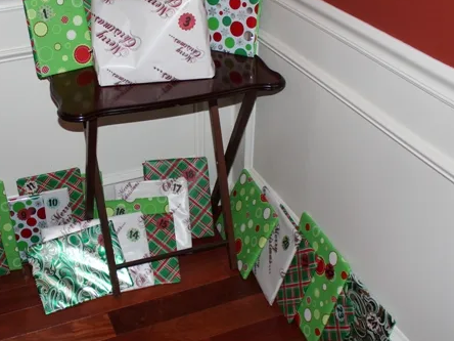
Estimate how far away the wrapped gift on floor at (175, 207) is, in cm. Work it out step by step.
Endpoints: (116, 194), (188, 194)
True size ≈ 26.6 cm
Size in pixels = 188 − 116 = 72 px
Focal length ≈ 640 px
Distance = focal length × true size / size in pixels = 640 × 26.6 / 72 = 236.4 cm
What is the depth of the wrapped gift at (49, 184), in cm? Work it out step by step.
Endpoints: (17, 191), (84, 191)
True size ≈ 25.0 cm
Size in pixels = 84 − 17 = 67 px
Distance = focal length × true size / size in pixels = 640 × 25.0 / 67 = 238.8 cm
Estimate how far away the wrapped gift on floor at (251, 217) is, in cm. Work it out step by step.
Endpoints: (241, 171), (253, 268)
True size ≈ 35.2 cm
Size in pixels = √((253 − 241)² + (268 − 171)²) = 98 px
Distance = focal length × true size / size in pixels = 640 × 35.2 / 98 = 229.9 cm
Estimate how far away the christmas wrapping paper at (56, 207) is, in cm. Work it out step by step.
Endpoints: (53, 189), (61, 225)
True size ≈ 13.5 cm
Size in pixels = √((61 − 53)² + (225 − 189)²) = 37 px
Distance = focal length × true size / size in pixels = 640 × 13.5 / 37 = 233.5 cm
